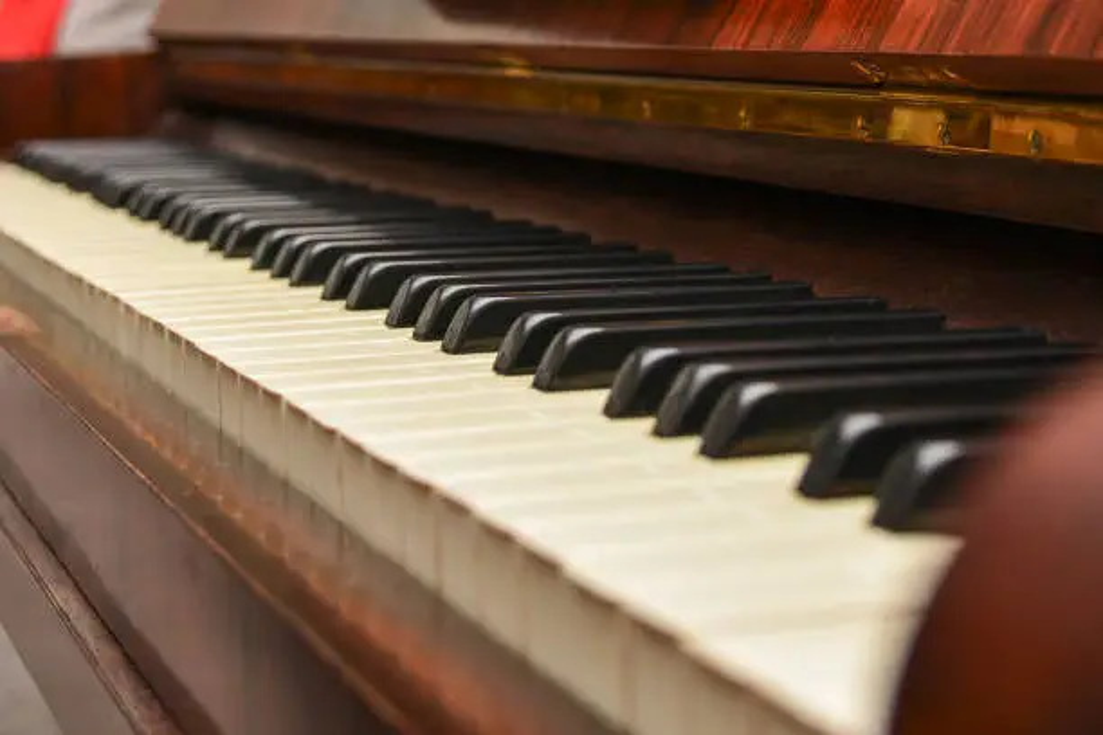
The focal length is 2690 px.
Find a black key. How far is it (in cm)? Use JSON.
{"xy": [617, 344], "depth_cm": 56.0}
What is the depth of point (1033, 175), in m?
0.56
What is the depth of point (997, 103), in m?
0.55
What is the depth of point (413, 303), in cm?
64.9
